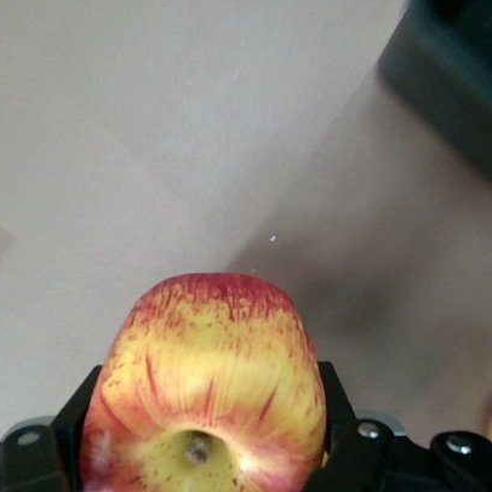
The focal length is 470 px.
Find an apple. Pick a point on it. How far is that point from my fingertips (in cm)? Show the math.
Where the fingertips would meet: at (214, 383), depth ≈ 16.4 cm
Apple: at (209, 400), depth ≈ 10.8 cm
Ahead = object depth - fingertip depth = 10.8 - 16.4 = -5.6 cm
Right of the fingertips ≈ 0.2 cm
Down from the fingertips ≈ -1.8 cm
Straight-line distance = sqrt(ahead^2 + right^2 + down^2) = sqrt((-5.6)^2 + 0.2^2 + (-1.8)^2) = 5.9 cm
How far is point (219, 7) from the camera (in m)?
0.25
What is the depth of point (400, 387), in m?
0.26
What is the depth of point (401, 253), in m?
0.25
